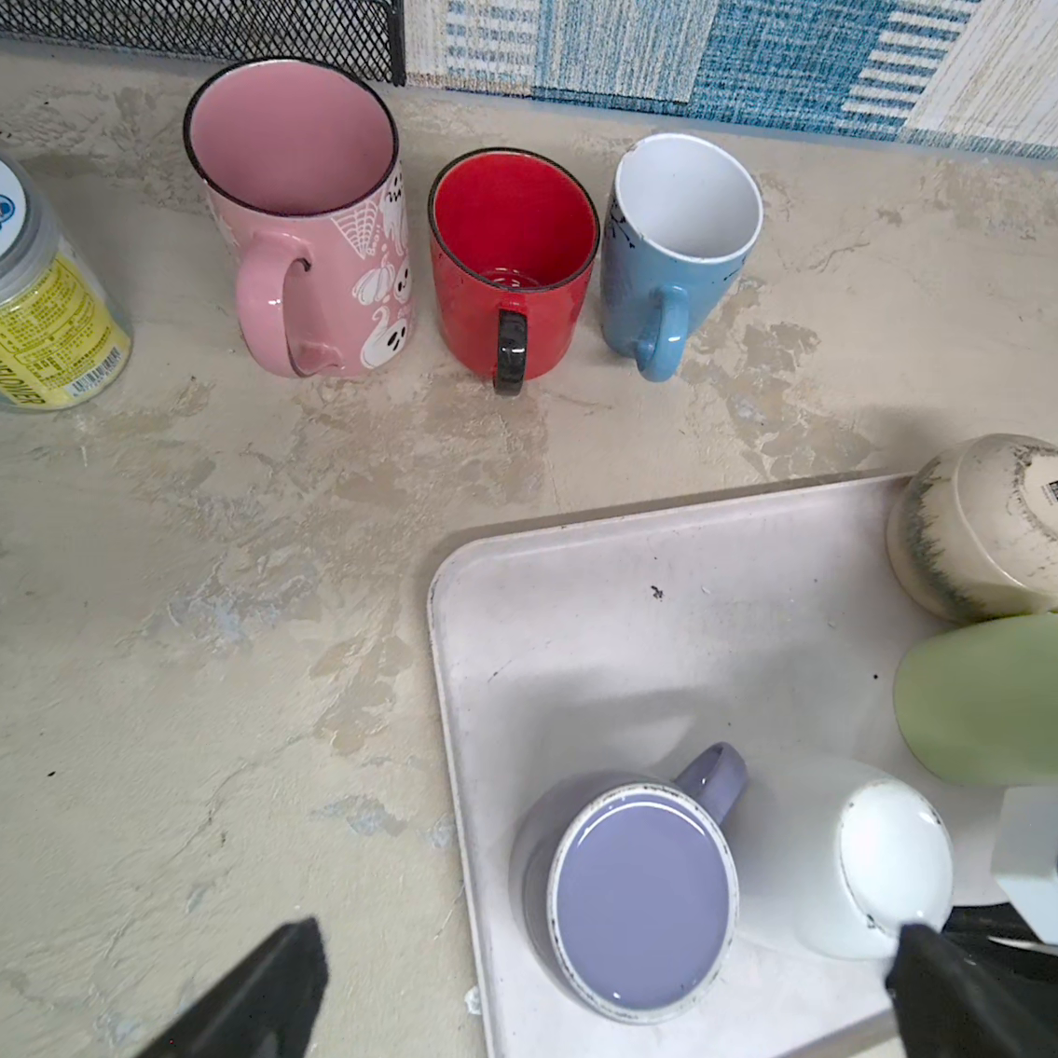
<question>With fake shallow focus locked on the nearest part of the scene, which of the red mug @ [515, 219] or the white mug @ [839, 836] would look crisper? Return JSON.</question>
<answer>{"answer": "the white mug"}</answer>
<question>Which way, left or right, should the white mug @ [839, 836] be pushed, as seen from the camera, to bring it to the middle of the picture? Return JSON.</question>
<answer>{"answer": "left"}</answer>
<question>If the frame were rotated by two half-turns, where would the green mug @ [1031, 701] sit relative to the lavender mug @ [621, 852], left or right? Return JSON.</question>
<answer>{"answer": "right"}</answer>
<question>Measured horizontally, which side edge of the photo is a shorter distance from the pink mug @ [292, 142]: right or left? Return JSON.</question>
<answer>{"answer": "left"}</answer>
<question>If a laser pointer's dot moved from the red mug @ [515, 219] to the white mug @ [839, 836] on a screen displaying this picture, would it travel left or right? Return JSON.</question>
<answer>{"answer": "right"}</answer>
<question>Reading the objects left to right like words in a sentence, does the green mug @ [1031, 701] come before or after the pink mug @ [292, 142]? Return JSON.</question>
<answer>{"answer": "after"}</answer>
